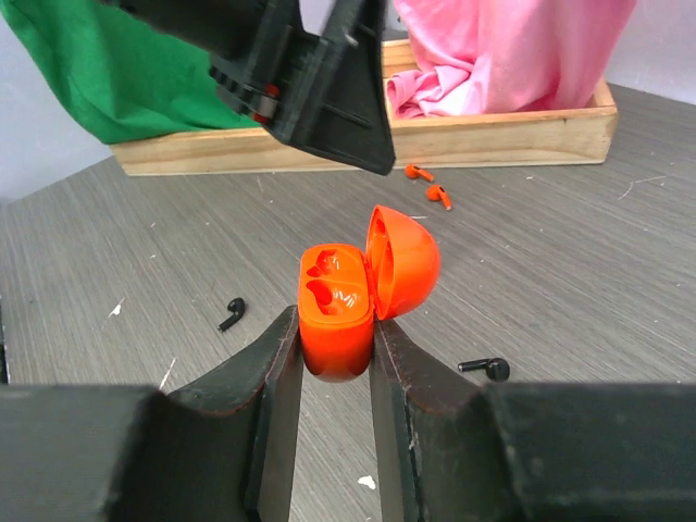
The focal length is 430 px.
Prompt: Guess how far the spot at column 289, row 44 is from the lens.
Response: It's about 8.1 inches away.

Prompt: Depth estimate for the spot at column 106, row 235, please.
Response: Its depth is about 19.0 inches.

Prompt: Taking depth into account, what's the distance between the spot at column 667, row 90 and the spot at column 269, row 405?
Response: 23.9 inches or so.

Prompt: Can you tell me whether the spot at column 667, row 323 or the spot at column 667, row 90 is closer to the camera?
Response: Looks like the spot at column 667, row 323.

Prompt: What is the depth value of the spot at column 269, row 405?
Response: I'd say 3.2 inches.

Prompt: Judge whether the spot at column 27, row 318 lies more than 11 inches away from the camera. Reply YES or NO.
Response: YES

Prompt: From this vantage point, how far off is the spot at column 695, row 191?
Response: About 14.5 inches.

